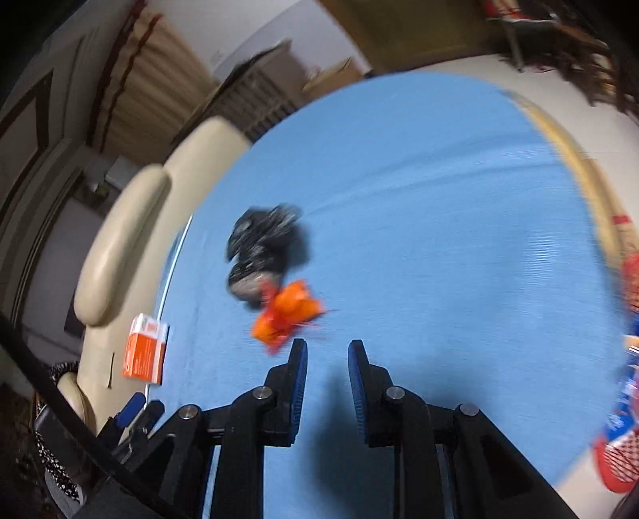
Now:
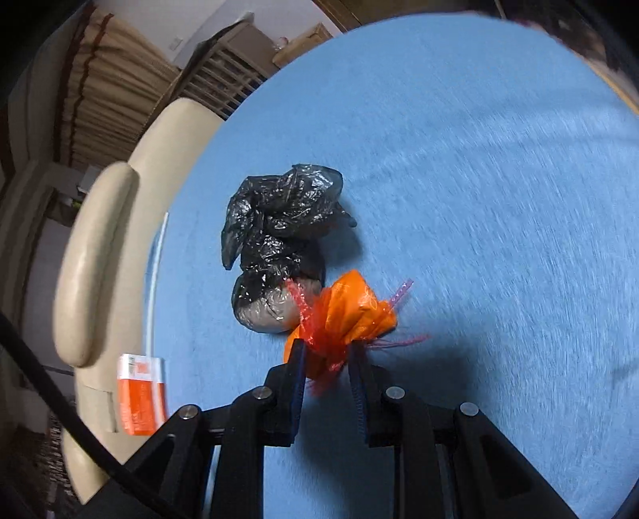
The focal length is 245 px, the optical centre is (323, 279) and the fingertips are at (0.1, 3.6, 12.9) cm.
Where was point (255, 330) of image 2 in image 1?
[239, 299]
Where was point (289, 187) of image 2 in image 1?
[272, 218]
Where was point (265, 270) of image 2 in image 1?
[251, 261]
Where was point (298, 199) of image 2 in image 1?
[274, 226]
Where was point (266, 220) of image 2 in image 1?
[257, 234]
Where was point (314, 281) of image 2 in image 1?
[278, 273]
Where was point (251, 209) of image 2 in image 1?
[250, 227]
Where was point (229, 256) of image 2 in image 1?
[231, 253]
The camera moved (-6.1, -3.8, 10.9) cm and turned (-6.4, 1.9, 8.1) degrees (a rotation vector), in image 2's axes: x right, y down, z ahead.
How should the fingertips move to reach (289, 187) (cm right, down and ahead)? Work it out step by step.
Match in image 1: (272, 218)
Lens distortion: too large to triangulate
Depth ≈ 14.2 cm
Right of the camera ≈ -2.1 cm
Down from the camera ≈ -5.7 cm
From the fingertips = (right, down, depth) - fingertips = (-2.1, -5.7, 14.2) - (0.1, 3.6, 12.9) = (-2.2, -9.3, 1.3) cm
Between the fingers? no
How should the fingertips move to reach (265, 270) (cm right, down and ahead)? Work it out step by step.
Match in image 1: (251, 261)
Lens distortion: too large to triangulate
Depth ≈ 14.8 cm
Right of the camera = (x - centre x) × depth / focal length = (265 - 323) × 14.8 / 245 = -3.5 cm
Down from the camera = (y - centre y) × depth / focal length = (270 - 279) × 14.8 / 245 = -0.5 cm
From the fingertips = (right, down, depth) - fingertips = (-3.5, -0.5, 14.8) - (0.1, 3.6, 12.9) = (-3.6, -4.1, 1.9) cm
Between the fingers? no
